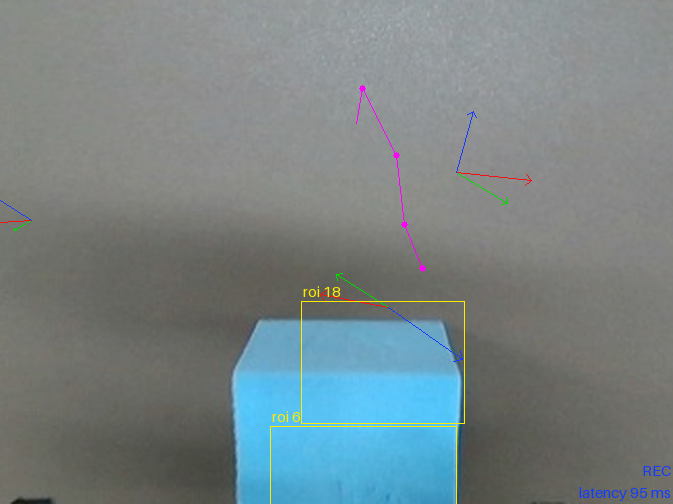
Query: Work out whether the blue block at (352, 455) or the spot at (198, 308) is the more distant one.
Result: the spot at (198, 308)
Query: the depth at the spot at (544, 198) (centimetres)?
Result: 26.1 cm
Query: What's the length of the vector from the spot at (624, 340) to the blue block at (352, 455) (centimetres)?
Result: 11.1 cm
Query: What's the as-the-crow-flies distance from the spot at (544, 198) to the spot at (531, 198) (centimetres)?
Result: 0.4 cm
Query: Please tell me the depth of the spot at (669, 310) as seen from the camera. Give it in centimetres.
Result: 26.7 cm
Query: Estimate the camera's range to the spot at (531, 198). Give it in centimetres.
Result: 26.1 cm
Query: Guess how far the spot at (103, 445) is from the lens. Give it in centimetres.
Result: 27.9 cm
